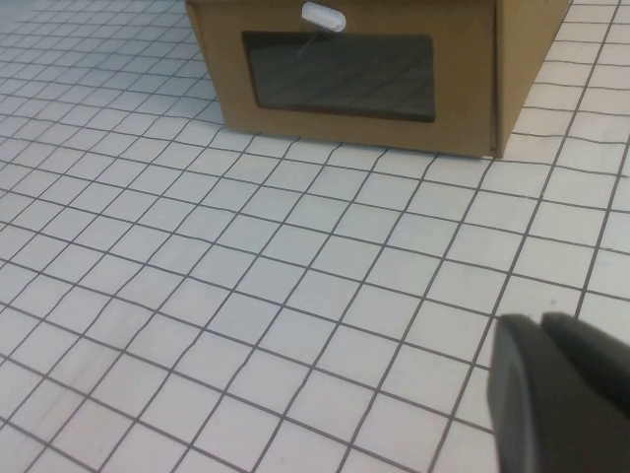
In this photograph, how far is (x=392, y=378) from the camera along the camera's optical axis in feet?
1.24

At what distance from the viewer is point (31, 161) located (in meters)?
0.70

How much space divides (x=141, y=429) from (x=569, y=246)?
0.32m

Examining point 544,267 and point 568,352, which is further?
point 544,267

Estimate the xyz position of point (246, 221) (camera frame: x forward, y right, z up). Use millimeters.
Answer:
(526, -54, 19)

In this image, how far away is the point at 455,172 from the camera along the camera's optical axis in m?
0.51

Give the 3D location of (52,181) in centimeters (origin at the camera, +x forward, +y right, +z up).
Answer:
(65.2, -27.7, 6.7)

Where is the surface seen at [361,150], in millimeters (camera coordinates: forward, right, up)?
(559, 51, 87)

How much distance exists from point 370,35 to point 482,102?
0.10 m

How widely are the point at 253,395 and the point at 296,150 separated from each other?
0.27m

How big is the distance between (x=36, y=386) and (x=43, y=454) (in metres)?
0.06

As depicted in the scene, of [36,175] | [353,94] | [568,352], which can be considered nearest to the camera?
[568,352]

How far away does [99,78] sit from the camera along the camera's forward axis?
0.82 metres

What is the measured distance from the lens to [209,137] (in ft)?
2.10

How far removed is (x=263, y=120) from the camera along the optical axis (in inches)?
23.66

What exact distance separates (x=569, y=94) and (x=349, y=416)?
1.210 ft

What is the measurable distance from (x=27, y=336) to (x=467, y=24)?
1.371ft

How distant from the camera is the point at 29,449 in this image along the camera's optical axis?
0.41 meters

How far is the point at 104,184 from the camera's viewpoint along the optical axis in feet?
2.04

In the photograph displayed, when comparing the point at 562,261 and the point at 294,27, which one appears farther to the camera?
the point at 294,27

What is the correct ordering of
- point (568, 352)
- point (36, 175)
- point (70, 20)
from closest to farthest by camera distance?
point (568, 352) < point (36, 175) < point (70, 20)

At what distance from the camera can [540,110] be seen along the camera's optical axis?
0.54 metres
